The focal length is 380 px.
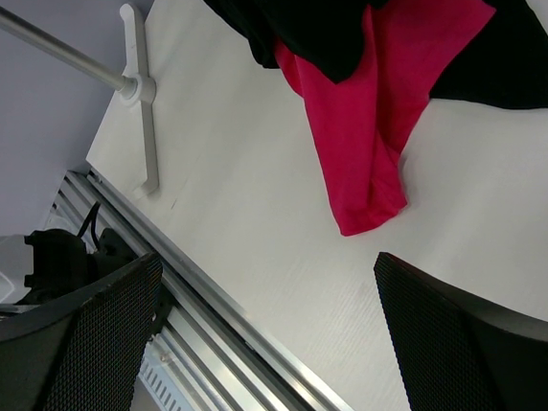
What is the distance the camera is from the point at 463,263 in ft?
0.95

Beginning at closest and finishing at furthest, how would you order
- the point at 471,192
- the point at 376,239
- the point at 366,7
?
the point at 366,7
the point at 471,192
the point at 376,239

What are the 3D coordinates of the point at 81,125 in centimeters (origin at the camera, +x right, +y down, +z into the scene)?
(-35.6, -14.7, 69.0)

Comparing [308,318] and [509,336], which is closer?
[509,336]

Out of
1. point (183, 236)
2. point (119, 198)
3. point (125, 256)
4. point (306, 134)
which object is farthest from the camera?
point (119, 198)

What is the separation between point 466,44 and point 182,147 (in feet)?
1.19

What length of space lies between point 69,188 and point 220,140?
15.20 inches

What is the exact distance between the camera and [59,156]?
0.69m

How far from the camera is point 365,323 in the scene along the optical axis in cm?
32.5

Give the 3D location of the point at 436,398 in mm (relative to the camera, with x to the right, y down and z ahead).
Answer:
(41, 49, 94)

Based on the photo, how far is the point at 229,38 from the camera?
1.662 feet

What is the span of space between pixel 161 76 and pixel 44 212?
1.202 ft

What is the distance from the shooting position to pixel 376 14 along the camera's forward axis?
30.5cm

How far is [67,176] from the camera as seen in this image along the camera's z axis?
70.8cm

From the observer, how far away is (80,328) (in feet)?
0.28

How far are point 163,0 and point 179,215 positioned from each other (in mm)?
387

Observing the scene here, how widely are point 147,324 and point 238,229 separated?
30.2 centimetres

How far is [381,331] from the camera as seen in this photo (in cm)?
31.5

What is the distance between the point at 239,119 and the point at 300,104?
0.293 feet

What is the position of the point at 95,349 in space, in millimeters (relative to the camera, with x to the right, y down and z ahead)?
(-45, 36, 92)

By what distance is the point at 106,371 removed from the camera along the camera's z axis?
0.10 meters

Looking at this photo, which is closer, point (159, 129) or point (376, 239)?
point (376, 239)

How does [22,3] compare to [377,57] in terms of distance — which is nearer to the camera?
[377,57]
